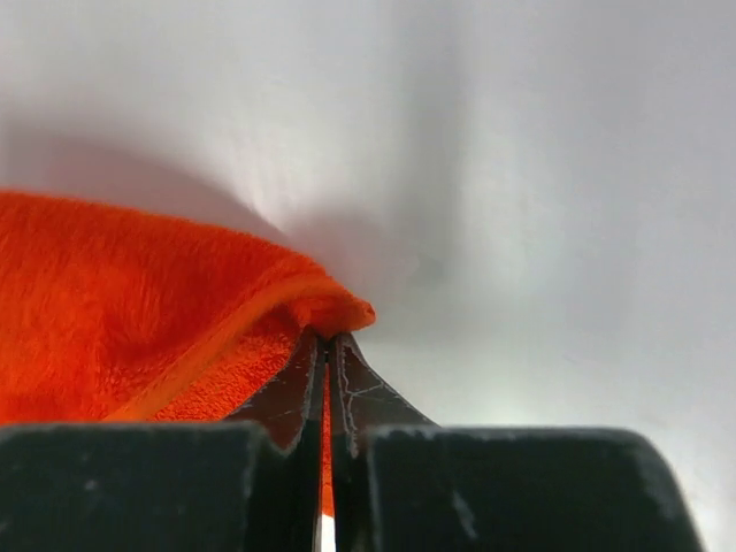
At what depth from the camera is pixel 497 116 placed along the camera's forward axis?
126mm

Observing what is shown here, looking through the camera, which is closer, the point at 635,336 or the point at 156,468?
the point at 156,468

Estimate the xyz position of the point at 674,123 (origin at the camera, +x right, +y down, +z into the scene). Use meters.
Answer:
(0.072, -0.036, 0.123)

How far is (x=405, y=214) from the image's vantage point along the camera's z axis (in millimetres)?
138

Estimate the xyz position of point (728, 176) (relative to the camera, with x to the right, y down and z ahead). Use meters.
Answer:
(0.087, -0.024, 0.126)

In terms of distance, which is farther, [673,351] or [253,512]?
[673,351]

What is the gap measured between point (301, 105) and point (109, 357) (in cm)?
9.5

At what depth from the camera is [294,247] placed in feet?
0.48

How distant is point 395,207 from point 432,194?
1.1 cm

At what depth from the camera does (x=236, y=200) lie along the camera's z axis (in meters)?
0.14

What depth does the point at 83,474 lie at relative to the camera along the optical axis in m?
0.03

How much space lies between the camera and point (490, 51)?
0.12 metres

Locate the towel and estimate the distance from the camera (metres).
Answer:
(20, 311), 0.143 metres

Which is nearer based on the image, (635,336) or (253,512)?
(253,512)

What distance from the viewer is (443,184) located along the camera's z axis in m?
0.13

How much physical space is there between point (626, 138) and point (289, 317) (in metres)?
0.10

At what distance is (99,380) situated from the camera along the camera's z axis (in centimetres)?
14.8
